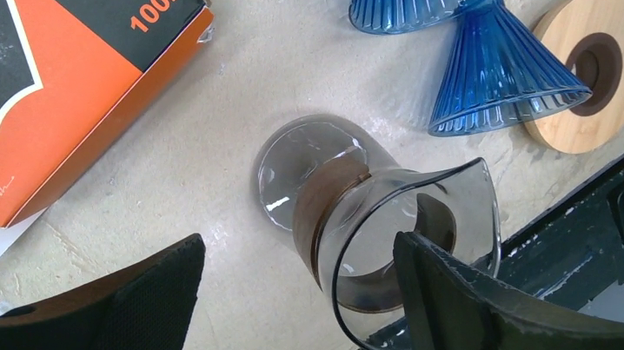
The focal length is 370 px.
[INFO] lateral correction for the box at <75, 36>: 9.0 centimeters left
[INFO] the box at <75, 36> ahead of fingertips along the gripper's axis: 5.7 centimeters
